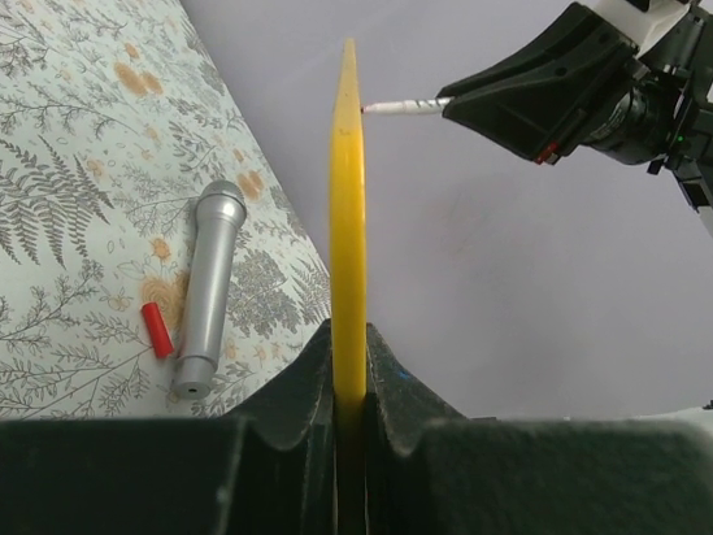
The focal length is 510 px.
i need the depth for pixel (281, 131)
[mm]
775 mm

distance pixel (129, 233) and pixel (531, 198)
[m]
0.526 m

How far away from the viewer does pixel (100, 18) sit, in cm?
52.8 cm

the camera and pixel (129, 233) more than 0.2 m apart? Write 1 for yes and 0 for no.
1

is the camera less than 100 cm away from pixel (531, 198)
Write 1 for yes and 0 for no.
1

